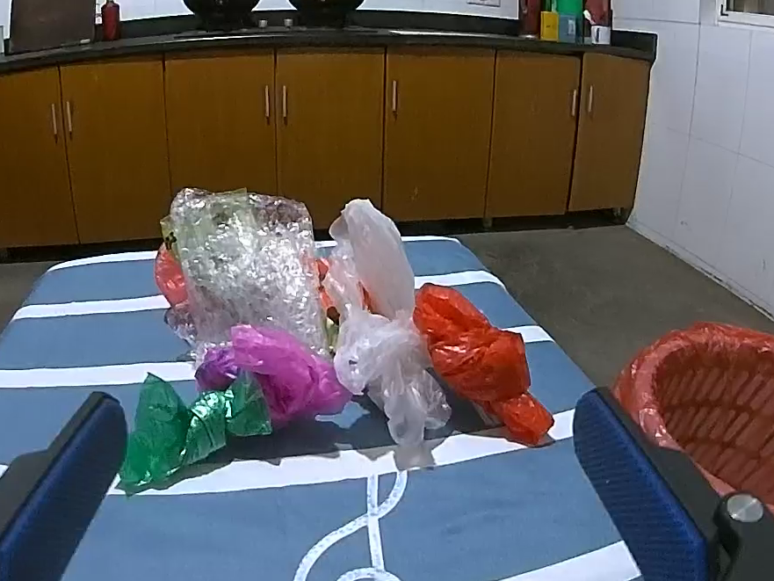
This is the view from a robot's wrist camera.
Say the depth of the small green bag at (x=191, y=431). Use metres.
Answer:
About 0.329 m.
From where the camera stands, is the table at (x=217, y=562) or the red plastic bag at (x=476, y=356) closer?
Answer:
The table.
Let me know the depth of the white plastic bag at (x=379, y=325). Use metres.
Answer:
About 0.378 m.
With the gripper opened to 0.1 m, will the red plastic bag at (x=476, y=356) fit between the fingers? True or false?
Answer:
True.
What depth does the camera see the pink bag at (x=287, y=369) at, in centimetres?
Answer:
About 34.7 cm.
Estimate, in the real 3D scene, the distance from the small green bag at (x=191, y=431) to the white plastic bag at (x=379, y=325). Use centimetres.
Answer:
About 15.0 cm.
